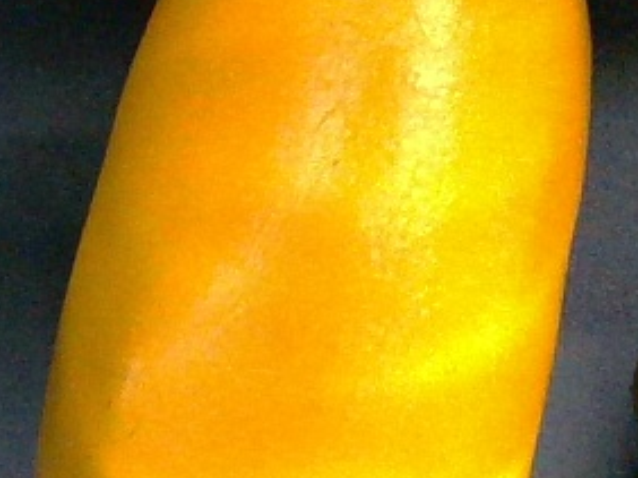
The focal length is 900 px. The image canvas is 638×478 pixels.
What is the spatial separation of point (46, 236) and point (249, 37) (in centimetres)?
6.3

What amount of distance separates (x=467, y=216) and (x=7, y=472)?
8.8 centimetres

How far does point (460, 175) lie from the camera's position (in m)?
0.084

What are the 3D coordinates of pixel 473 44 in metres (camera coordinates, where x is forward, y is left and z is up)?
(0.084, -0.014, 0.018)

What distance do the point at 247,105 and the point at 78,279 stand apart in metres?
0.029

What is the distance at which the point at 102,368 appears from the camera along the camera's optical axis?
88mm

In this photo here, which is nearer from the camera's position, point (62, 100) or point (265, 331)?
point (265, 331)

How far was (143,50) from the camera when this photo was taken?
94 mm

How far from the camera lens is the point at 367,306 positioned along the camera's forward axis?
8.5 cm

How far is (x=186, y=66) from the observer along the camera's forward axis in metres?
0.086

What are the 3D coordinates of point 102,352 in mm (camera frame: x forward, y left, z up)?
(88, 21, -11)

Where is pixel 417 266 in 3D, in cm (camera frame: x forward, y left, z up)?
(8.5, -0.9, -0.2)

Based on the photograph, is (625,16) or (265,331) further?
(625,16)

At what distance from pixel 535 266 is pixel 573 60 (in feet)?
0.068

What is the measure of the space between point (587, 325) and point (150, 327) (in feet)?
0.242

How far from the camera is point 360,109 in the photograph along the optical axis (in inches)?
3.25

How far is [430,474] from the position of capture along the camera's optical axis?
0.290 ft

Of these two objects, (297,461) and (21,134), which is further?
(21,134)

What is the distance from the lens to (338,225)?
0.273 ft

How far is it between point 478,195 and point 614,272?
0.057 m

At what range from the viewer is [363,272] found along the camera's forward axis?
8.4 centimetres
